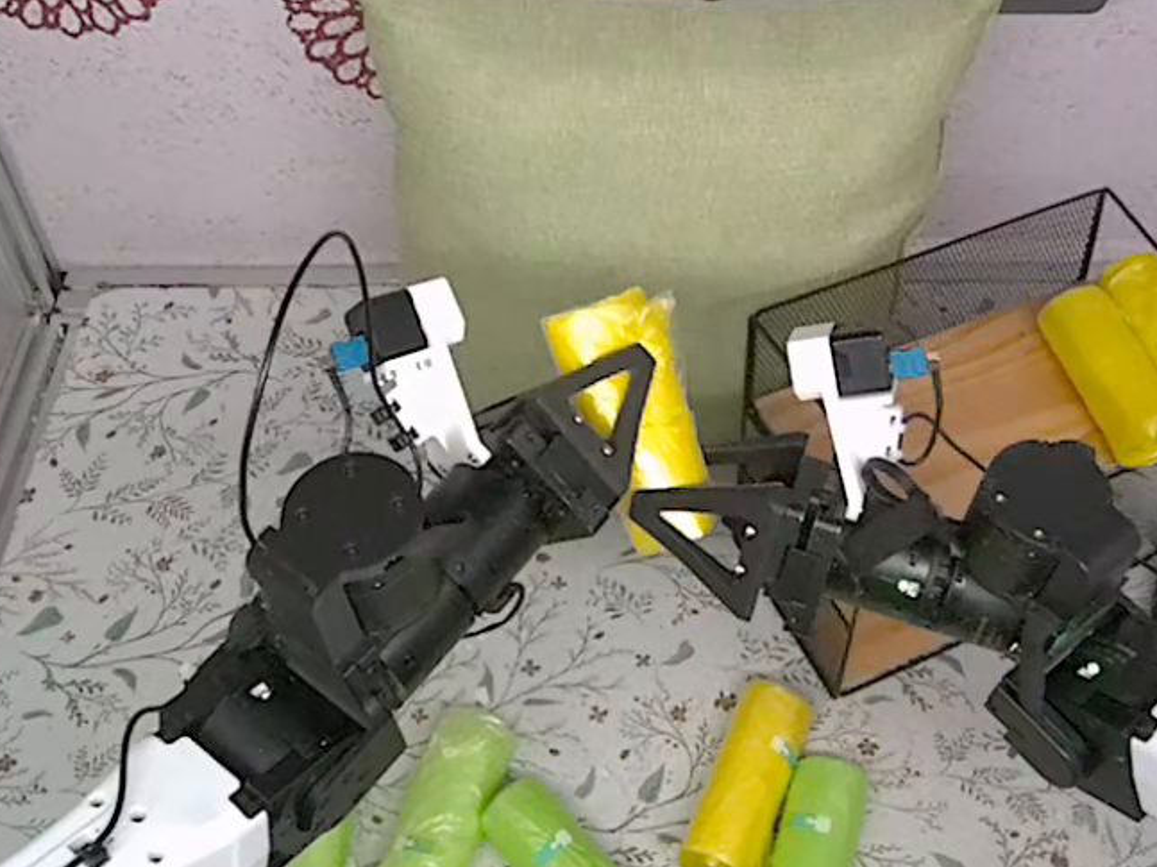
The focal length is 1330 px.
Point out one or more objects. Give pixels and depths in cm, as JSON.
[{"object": "yellow roll upright", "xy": [759, 735], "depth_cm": 90.9}, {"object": "green roll", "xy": [816, 833], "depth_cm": 86.4}, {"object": "green roll middle diagonal", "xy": [555, 858], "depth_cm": 84.2}]
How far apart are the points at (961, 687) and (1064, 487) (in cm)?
43.3
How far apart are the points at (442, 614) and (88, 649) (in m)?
0.520
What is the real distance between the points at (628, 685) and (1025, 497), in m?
0.463
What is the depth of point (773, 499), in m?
0.617
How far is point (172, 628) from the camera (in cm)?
100.6
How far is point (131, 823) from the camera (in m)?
0.505
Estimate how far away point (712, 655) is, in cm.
99.1
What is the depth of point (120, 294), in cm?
124.4
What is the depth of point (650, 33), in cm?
87.1
